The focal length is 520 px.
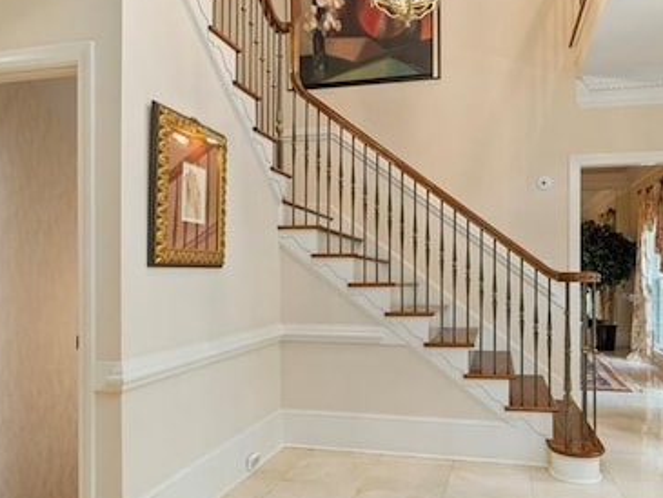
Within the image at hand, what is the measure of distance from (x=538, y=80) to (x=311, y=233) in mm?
2419

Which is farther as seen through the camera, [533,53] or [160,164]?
[533,53]

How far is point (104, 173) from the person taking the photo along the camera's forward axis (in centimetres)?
231

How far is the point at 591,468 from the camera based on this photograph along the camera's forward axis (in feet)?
9.49

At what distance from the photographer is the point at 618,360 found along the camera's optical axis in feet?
23.5

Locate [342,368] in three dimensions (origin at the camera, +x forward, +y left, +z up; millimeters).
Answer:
(3667, -89, -859)

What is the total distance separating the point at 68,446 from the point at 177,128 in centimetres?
235

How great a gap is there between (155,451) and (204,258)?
0.97m

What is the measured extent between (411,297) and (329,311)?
92cm

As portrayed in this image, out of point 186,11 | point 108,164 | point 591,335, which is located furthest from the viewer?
point 591,335

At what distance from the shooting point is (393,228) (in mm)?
4652

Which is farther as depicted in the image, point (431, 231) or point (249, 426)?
point (431, 231)

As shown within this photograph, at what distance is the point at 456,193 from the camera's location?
177 inches

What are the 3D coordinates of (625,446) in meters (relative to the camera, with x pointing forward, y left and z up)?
(3.54, -2.17, -1.45)

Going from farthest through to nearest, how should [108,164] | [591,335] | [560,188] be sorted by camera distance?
[560,188] → [591,335] → [108,164]

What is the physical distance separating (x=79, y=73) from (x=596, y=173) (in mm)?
7911

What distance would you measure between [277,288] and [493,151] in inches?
88.3

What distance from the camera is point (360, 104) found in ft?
15.8

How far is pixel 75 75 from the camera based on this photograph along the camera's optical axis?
245cm

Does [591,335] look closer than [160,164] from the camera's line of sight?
No

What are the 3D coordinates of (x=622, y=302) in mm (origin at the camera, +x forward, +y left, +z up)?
(8691, -5191, -959)

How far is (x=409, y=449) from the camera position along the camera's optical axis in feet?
11.4

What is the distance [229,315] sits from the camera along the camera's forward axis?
312cm
